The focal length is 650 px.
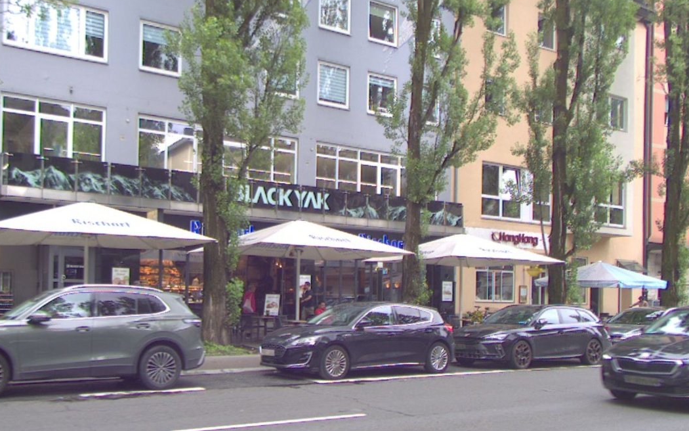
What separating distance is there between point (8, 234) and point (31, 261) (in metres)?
4.80

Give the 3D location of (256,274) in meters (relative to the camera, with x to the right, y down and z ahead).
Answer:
(-4.57, 2.91, 33.14)

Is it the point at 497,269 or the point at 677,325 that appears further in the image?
the point at 497,269

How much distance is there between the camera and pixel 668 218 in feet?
97.2

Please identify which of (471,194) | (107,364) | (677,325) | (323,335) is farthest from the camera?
(471,194)

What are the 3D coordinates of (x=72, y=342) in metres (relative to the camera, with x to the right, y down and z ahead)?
(-4.10, 1.82, 9.18)

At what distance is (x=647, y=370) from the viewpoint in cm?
1022

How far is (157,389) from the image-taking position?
9356mm

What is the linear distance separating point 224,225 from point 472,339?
6750mm

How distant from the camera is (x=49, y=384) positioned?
31.6 ft

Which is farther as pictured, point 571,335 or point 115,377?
point 571,335

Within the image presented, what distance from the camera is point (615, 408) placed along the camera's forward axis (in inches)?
354

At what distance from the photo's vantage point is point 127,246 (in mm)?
20776

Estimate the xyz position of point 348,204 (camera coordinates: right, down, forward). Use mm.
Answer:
(74, -379, 24658)

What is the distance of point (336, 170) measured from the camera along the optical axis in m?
32.7

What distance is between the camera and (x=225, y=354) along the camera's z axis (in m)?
14.1

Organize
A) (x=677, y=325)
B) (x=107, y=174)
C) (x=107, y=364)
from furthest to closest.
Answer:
(x=107, y=174) > (x=677, y=325) > (x=107, y=364)

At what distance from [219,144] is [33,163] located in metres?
5.73

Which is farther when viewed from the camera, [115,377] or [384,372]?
[384,372]

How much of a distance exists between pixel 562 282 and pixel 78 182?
1760 centimetres

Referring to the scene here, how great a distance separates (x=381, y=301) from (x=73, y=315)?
20.6 meters

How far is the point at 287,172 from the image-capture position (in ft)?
83.8

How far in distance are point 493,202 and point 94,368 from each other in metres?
25.2
